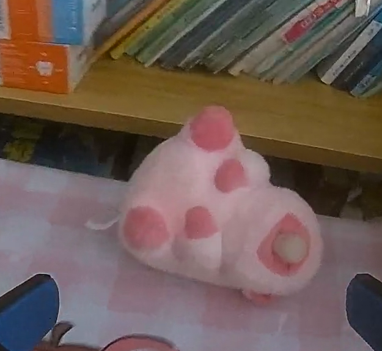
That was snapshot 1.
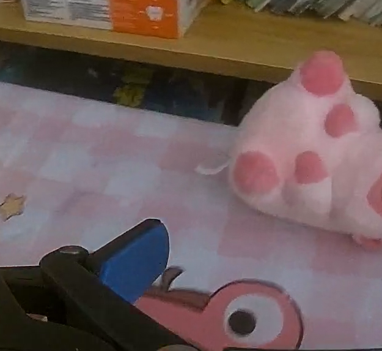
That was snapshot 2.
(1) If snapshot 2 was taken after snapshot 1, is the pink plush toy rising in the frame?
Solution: Yes
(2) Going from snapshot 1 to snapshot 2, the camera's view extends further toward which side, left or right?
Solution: Left
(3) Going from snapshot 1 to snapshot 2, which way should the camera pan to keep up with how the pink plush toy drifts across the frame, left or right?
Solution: Right
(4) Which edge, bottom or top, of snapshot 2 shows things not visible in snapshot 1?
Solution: Bottom
